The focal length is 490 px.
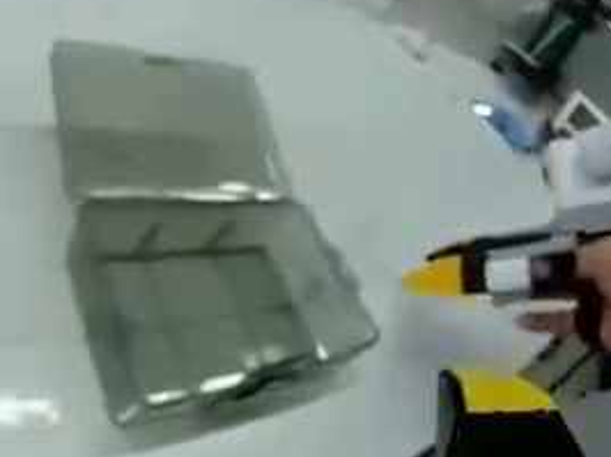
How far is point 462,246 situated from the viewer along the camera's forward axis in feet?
1.215

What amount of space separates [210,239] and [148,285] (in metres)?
0.058

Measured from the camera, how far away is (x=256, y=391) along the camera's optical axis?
0.252m

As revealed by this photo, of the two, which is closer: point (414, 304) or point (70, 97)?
point (70, 97)

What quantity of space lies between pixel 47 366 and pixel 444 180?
1.857 feet

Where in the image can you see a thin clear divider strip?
[3,414]

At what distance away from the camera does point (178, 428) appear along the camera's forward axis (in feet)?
0.779

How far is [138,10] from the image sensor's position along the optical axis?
0.523 metres

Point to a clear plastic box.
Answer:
(212, 297)

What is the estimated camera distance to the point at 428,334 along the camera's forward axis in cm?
41.6

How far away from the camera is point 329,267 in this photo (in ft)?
1.070

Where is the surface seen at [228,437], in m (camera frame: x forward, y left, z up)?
(0.252, 0.036, -0.116)

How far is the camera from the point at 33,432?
0.623ft

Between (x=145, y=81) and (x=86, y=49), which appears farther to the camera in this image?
(x=145, y=81)

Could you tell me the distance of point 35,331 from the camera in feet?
0.728

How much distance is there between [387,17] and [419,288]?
1.022 metres

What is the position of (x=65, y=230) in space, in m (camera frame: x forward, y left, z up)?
(0.272, 0.145, -0.003)

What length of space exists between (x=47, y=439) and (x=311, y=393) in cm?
16.6

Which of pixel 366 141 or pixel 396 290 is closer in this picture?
pixel 396 290
